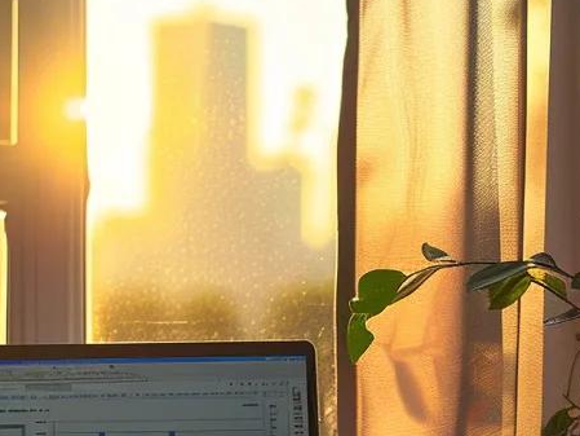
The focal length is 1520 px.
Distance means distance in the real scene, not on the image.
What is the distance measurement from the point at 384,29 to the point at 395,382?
44 cm

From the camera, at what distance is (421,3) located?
1.93 metres

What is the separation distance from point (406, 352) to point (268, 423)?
0.24m

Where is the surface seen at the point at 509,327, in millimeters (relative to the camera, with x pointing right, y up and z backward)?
(266, -135, -1907)

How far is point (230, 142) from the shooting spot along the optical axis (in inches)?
82.2

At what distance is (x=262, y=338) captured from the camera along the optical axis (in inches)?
82.6

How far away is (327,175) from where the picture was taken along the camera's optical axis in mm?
2099

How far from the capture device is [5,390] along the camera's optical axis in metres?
1.70

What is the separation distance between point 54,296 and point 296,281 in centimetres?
33

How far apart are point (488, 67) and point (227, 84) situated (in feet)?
1.22

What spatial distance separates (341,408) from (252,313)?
24 cm

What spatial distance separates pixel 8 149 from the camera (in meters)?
2.05

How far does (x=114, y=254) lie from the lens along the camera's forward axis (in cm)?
207

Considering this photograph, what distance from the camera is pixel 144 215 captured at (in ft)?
6.81

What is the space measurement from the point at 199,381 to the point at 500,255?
16.6 inches

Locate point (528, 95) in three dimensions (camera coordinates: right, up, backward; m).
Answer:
(0.30, 0.15, -1.98)

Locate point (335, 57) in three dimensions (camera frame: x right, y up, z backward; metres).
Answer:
(0.06, 0.22, -2.12)

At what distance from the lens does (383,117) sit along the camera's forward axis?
1.91 m
